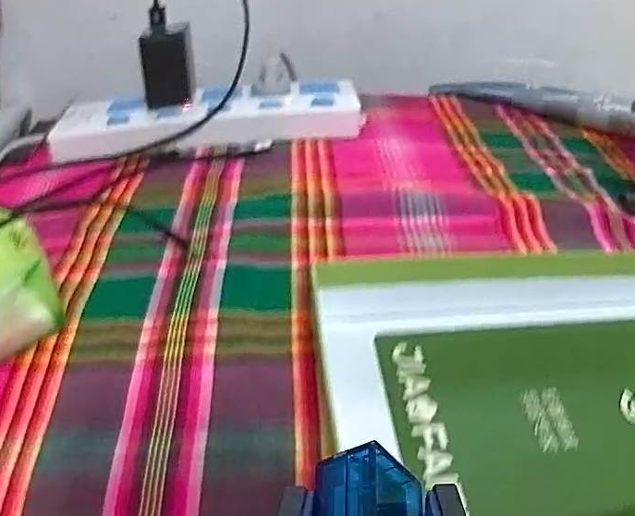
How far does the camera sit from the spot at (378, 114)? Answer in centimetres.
49.7 centimetres
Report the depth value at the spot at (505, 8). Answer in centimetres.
61.3 centimetres
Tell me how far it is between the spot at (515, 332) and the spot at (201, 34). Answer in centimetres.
50.8 centimetres
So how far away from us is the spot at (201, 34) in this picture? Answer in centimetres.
60.9 centimetres
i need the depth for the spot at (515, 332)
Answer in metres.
0.264 metres
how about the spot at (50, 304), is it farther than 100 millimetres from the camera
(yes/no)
yes
